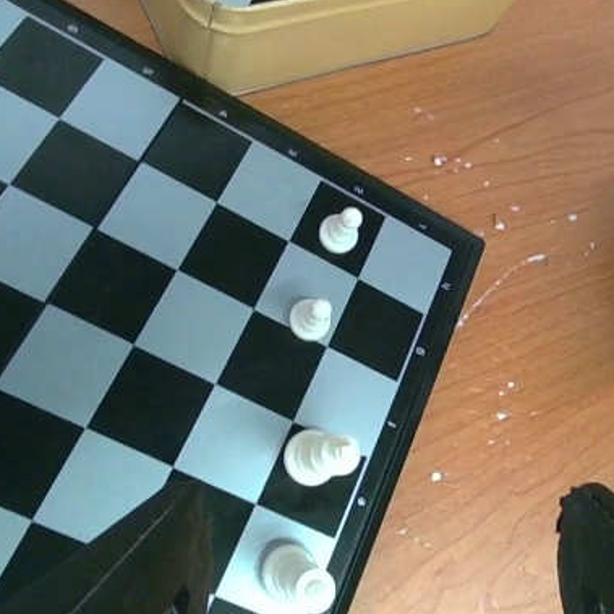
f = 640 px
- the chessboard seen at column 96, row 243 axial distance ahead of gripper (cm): 14.0
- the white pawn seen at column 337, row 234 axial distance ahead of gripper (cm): 16.6
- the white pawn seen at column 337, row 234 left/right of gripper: left
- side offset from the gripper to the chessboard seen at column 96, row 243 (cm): 10.4 left
